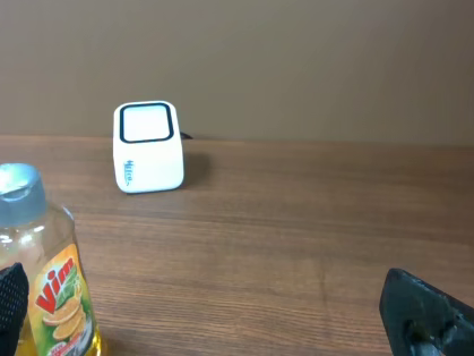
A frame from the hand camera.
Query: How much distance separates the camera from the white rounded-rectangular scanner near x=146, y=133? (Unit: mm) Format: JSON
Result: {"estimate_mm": 499}
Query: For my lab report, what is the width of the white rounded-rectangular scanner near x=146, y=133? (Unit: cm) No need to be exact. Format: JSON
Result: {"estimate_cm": 9}
